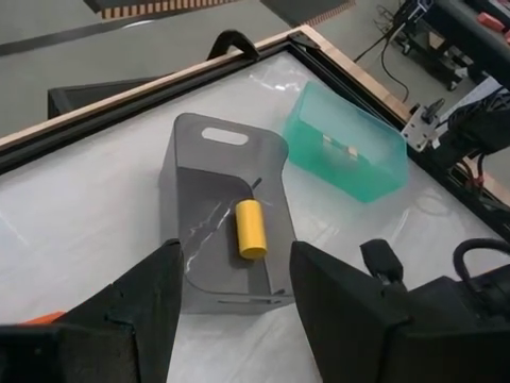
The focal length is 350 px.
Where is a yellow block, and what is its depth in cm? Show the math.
Pixel: (251, 228)
Edge pixels: (247, 199), (253, 260)
Size in pixels = sqrt((253 - 247)**2 + (260 - 199)**2) = 61 px
Physical size ~ 6.9 cm
Distance = focal length * physical size / size in pixels = 350 * 6.9 / 61 = 39.6 cm
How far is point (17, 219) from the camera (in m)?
0.322
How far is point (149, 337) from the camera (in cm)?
6.7
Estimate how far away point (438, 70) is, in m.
3.300
